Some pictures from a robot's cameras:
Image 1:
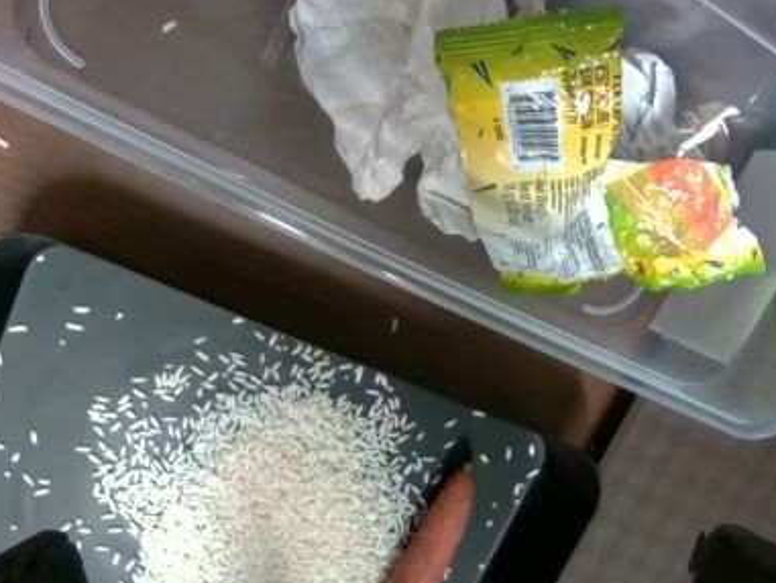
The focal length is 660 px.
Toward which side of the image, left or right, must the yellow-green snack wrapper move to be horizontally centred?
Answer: Left.
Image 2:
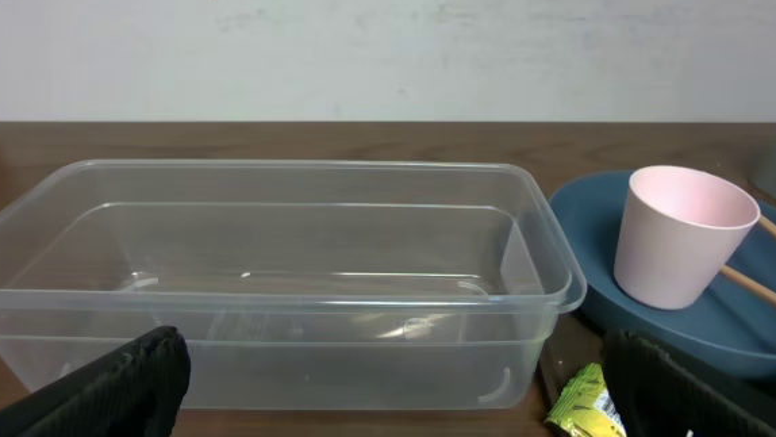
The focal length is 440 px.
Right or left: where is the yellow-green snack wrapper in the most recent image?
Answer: Right.
